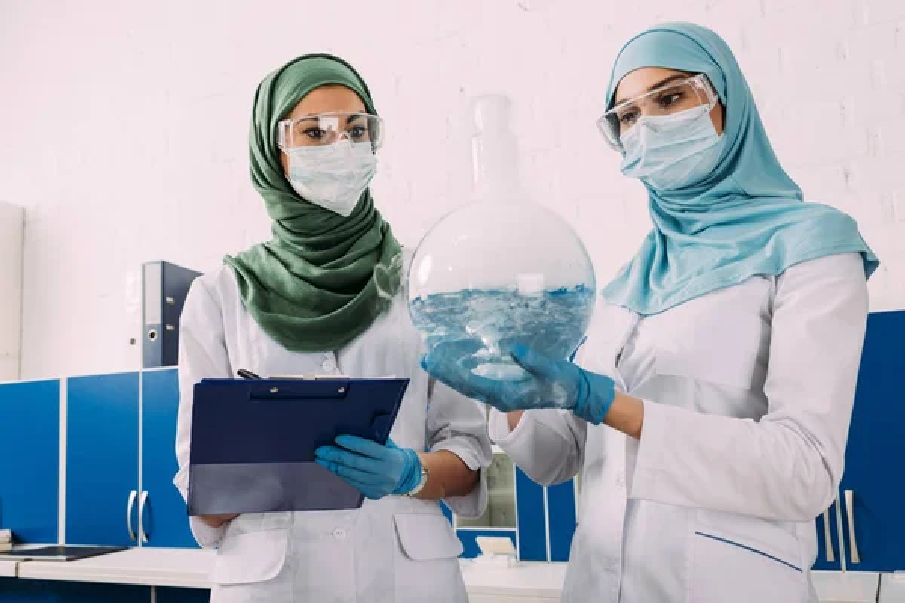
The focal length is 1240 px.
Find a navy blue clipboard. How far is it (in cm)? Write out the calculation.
Position in the image: (281, 440)
Endpoints: (189, 471), (401, 400)
Apparent size = sqrt((401 - 189)^2 + (471 - 400)^2) = 224 px
Physical size ≈ 26.2 cm
Distance = focal length * physical size / apparent size = 1240 * 26.2 / 224 = 145.0 cm
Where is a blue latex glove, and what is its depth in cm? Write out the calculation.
Position in the image: (528, 389)
Endpoints: (421, 364), (613, 398)
Apparent size = sqrt((613 - 421)^2 + (398 - 364)^2) = 195 px
Physical size ≈ 21.6 cm
Distance = focal length * physical size / apparent size = 1240 * 21.6 / 195 = 137.4 cm
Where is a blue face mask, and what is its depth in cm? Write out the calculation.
Position in the image: (671, 149)
Endpoints: (622, 163), (723, 136)
Apparent size = sqrt((723 - 622)^2 + (163 - 136)^2) = 105 px
Physical size ≈ 14.2 cm
Distance = focal length * physical size / apparent size = 1240 * 14.2 / 105 = 167.7 cm
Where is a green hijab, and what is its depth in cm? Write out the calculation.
Position in the image: (312, 238)
Endpoints: (294, 61), (325, 350)
Apparent size = sqrt((325 - 294)^2 + (350 - 61)^2) = 291 px
Physical size ≈ 41.7 cm
Distance = focal length * physical size / apparent size = 1240 * 41.7 / 291 = 177.7 cm
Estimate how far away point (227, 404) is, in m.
1.392
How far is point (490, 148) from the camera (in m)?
1.440
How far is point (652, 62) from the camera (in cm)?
168.6
